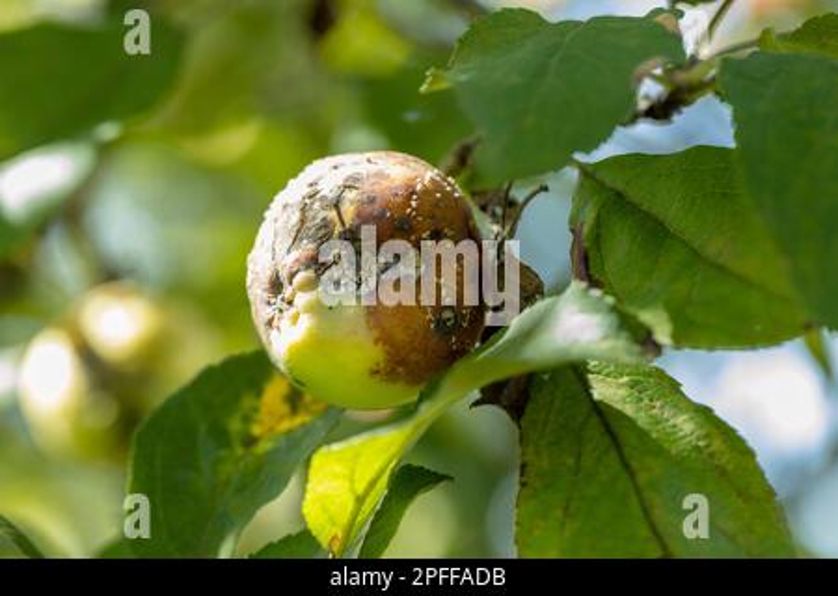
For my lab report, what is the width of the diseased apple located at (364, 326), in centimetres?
5.7 centimeters
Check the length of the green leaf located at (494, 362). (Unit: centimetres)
7.8 centimeters
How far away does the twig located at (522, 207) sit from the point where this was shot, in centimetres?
50.7 centimeters
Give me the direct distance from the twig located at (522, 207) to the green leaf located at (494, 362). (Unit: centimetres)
9.0 centimeters
